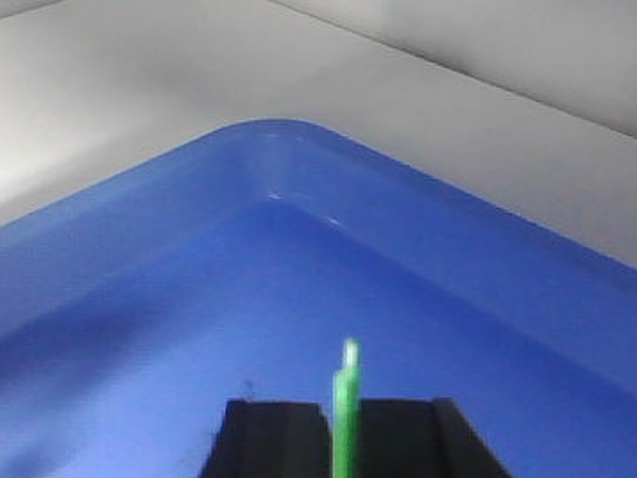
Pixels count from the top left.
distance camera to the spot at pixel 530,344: 31 cm
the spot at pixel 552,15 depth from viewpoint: 45 cm
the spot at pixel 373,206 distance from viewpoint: 36 cm
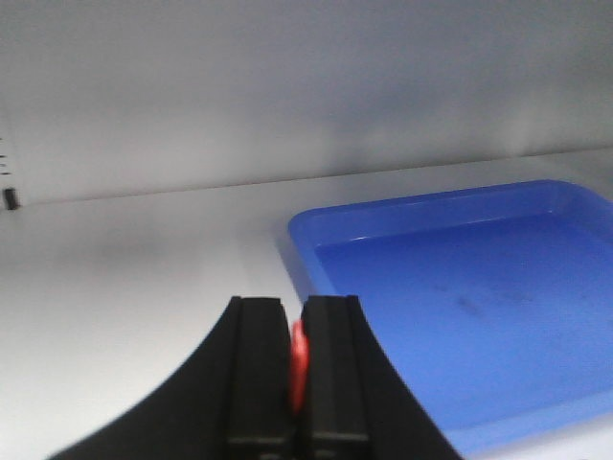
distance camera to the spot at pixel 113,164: 54 cm
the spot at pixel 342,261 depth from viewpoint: 43 cm
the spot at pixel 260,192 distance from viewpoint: 56 cm
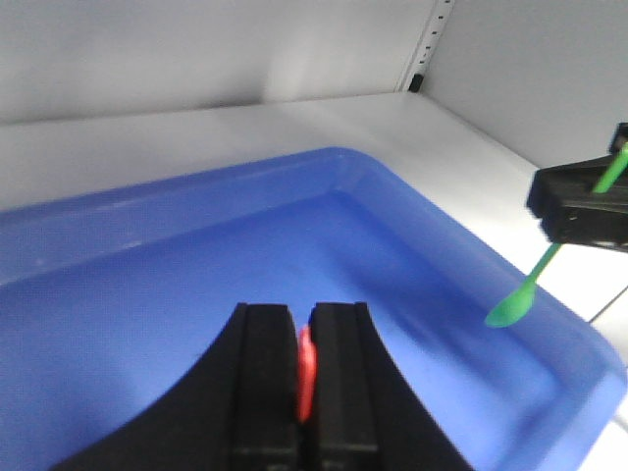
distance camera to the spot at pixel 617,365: 28 cm
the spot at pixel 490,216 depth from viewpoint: 45 cm
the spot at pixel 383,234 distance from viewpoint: 38 cm
